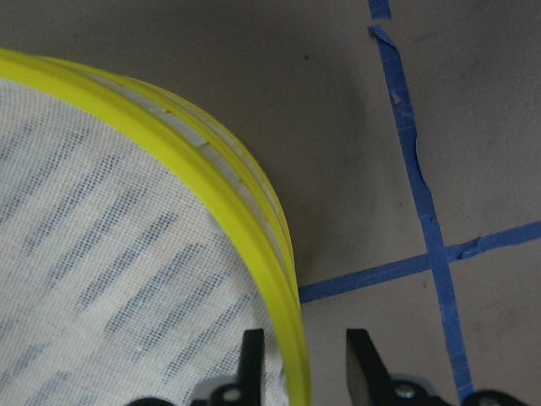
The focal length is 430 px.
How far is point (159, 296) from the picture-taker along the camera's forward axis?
0.155m

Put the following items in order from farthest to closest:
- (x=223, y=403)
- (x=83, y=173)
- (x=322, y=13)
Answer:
(x=322, y=13)
(x=83, y=173)
(x=223, y=403)

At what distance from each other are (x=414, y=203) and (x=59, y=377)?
18.9 centimetres

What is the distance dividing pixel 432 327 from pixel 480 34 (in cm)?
16.5

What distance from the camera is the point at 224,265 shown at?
0.493 ft

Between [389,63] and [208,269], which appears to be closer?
[208,269]

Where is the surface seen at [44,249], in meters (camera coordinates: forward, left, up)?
(0.152, 0.079, -0.016)

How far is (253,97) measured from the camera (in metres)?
0.231

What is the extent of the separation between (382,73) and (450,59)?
1.43 inches

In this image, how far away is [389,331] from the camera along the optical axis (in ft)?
0.840

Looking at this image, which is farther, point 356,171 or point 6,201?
point 356,171

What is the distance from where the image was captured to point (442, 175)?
0.239 meters

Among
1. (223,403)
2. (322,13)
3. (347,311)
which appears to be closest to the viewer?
(223,403)

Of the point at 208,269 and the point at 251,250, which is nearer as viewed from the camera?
the point at 251,250

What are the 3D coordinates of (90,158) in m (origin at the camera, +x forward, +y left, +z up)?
(0.143, 0.059, 0.015)

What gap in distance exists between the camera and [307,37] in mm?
225

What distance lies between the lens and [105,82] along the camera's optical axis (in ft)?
0.395

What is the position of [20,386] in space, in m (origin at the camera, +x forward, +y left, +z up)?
(0.160, 0.092, -0.068)

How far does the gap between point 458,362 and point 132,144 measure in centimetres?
22.8

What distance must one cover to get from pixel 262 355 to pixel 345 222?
0.394 feet

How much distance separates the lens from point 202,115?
212 millimetres

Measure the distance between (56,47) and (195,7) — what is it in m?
0.076

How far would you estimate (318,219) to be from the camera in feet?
0.799
